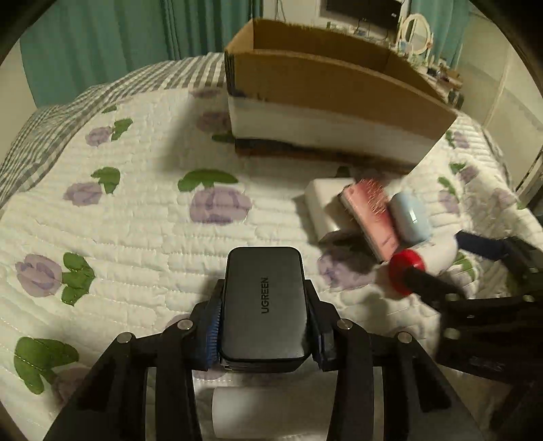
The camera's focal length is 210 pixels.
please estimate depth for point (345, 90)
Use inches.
4.5
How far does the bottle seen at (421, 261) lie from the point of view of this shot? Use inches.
4.6
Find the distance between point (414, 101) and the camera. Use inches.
4.3
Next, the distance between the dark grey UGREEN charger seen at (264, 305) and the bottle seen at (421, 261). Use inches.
4.6
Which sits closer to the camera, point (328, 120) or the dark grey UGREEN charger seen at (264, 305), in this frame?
dark grey UGREEN charger seen at (264, 305)
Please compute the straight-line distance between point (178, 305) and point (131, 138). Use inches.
7.5
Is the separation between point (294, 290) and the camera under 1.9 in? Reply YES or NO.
NO.
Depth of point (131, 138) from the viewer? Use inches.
7.3
